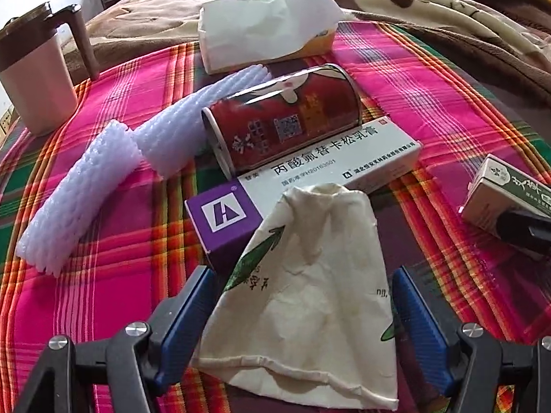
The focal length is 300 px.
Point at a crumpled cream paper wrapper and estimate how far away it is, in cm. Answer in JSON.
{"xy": [308, 294], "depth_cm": 11.1}
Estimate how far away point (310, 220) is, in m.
0.117
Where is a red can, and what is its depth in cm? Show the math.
Location: (284, 116)
Opposite edges: (269, 84), (297, 151)
Size in pixels = sqrt((297 - 269)^2 + (151 - 84)^2) = 73 px
Physical size ≈ 4.0 cm
Depth = focal length * physical size / size in pixels = 300 * 4.0 / 73 = 16.4 cm
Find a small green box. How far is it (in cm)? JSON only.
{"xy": [500, 183], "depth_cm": 13.2}
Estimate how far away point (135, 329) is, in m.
0.071
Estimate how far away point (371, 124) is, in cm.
17.9
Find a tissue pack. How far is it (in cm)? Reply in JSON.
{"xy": [260, 25], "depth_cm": 24.2}
